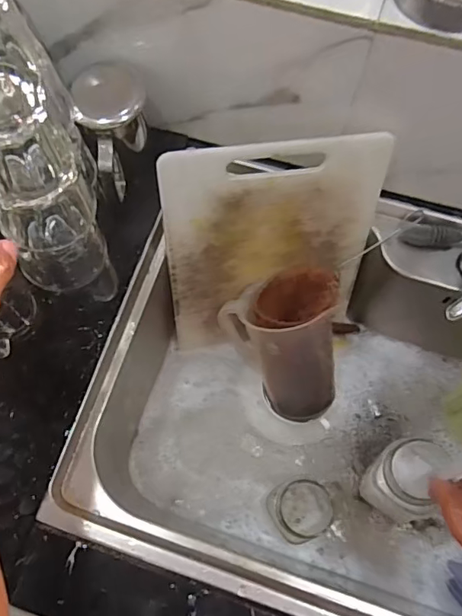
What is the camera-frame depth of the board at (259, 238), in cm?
64.4
